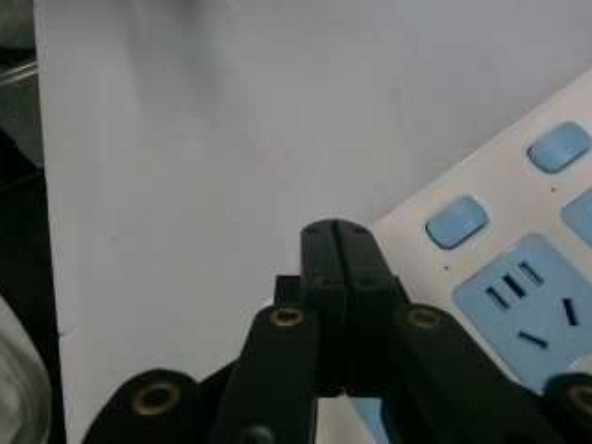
> Is the arm less likely to bump nearby things while moving the socket at x=535, y=309 than while moving the blue button at x=565, y=143?
no
> A card covers exactly one half of the image, right or left. Which half must it be if the socket at x=535, y=309 is showing?
left
> Which would be more likely to stick out past the edges of a small coaster if placed on it, the socket at x=535, y=309 or the blue button at x=565, y=143?
the socket
